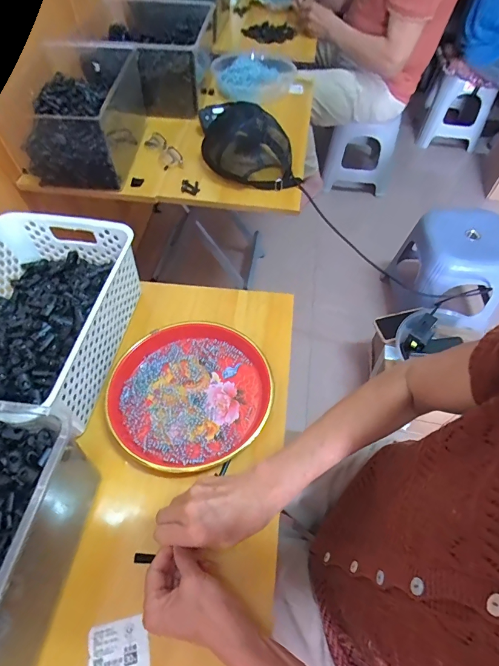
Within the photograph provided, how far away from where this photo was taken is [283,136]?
0.767m

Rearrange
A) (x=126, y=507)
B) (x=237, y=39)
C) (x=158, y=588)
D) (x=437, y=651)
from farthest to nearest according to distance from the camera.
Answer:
(x=237, y=39) > (x=126, y=507) > (x=158, y=588) > (x=437, y=651)

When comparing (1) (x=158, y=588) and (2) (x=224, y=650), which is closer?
(2) (x=224, y=650)

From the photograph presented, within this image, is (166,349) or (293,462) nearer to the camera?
(293,462)

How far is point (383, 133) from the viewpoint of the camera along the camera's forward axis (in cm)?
148.1

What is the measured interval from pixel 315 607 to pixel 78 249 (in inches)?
24.08

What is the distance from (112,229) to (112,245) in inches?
1.25

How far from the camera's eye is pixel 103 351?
482 millimetres

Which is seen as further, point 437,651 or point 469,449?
point 469,449

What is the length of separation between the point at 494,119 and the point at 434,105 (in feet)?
1.207

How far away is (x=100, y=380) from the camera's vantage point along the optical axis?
485 mm

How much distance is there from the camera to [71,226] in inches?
21.49

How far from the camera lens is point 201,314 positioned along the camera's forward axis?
591 mm

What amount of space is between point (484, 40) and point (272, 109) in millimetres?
1174

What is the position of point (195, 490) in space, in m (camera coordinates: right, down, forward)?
(-0.052, 0.155, 0.324)

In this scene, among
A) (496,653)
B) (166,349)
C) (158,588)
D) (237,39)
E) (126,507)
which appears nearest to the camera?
(496,653)

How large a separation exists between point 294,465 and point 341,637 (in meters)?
0.205

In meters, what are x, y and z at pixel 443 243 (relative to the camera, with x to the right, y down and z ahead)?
(0.571, -0.255, 1.020)

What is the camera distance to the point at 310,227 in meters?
1.208

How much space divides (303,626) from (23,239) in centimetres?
66.4

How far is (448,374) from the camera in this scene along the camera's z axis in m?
0.304

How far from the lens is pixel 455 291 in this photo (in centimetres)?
100.2

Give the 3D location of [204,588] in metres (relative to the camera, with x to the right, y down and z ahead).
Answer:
(-0.041, 0.233, 0.291)
